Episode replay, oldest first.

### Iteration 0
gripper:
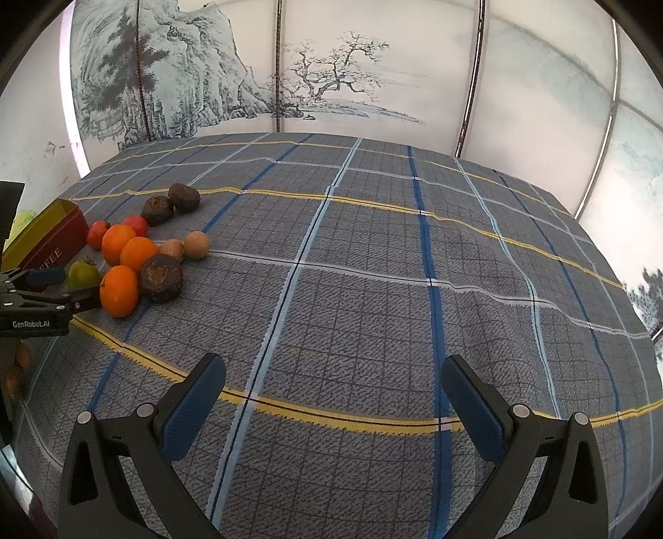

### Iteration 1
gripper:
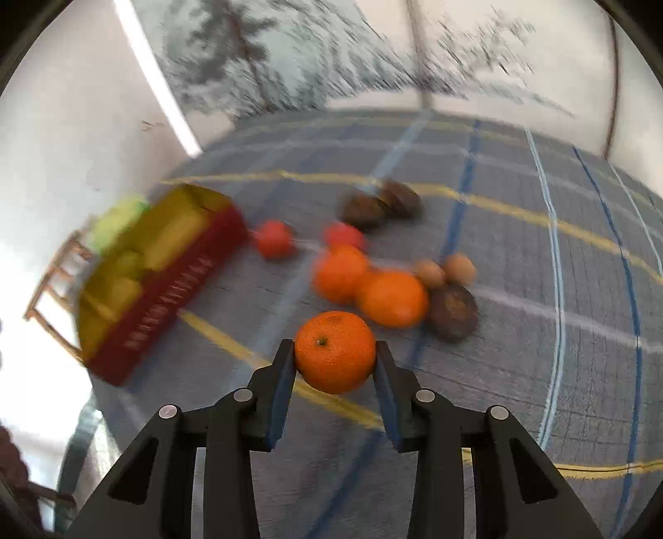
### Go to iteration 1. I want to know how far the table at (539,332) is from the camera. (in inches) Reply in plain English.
Approximately 5.2 in.

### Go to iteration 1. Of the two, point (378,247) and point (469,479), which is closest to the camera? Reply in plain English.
The closer one is point (469,479).

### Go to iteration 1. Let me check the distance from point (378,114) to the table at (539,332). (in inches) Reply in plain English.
Around 19.3 in.

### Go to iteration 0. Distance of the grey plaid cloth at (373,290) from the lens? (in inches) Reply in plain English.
The depth is 7.2 in.

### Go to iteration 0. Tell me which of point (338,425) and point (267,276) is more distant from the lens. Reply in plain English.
That's point (267,276).

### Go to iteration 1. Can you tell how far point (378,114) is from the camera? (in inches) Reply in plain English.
It's roughly 17.3 in from the lens.

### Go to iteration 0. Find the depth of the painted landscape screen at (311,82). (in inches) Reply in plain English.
The painted landscape screen at (311,82) sits about 20.3 in away.

